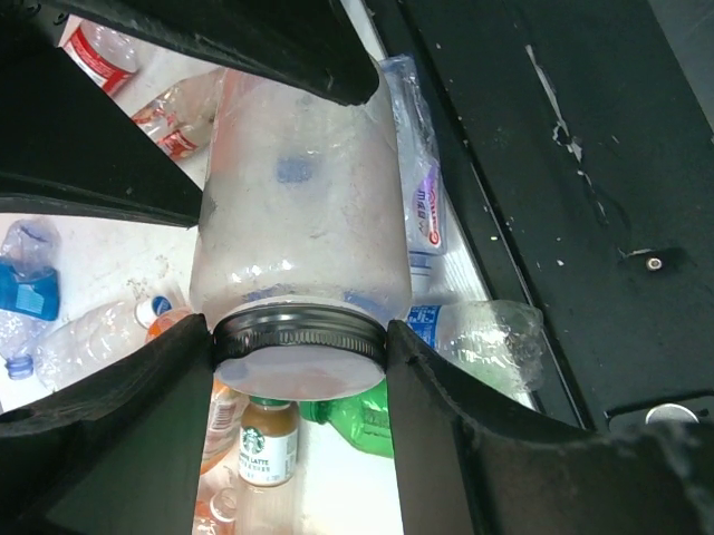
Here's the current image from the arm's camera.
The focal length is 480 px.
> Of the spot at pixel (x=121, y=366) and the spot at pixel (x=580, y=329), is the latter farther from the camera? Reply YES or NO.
YES
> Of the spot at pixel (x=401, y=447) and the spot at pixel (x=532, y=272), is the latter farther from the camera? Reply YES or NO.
YES
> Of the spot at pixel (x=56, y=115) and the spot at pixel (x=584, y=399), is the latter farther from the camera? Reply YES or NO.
YES
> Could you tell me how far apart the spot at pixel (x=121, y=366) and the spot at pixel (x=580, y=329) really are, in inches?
roughly 13.1 in
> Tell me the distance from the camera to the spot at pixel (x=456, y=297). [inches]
It's 15.2 in away.
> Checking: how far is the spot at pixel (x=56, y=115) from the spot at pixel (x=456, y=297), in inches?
11.9 in or so.
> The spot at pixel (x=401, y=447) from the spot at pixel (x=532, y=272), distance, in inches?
It comes to 11.0 in.
